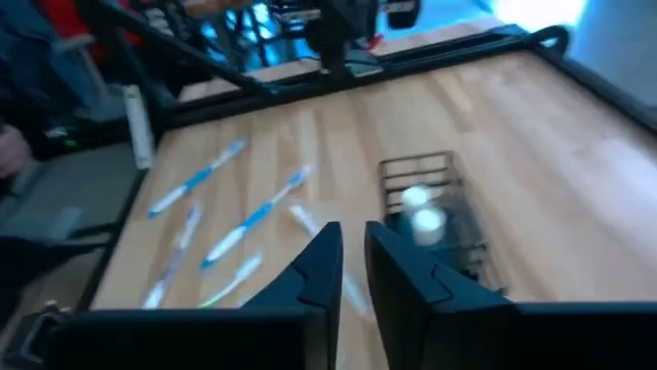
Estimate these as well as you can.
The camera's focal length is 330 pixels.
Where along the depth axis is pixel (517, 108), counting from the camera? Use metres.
It's about 0.511 metres away.
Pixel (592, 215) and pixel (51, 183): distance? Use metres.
approx 0.836 metres
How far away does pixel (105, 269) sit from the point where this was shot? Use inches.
Estimated at 17.2 inches.
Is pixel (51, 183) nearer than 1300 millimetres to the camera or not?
Yep.
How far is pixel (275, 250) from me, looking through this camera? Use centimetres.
It's about 40.6 centimetres away.
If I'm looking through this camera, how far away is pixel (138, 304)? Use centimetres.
Roughly 38.6 centimetres.
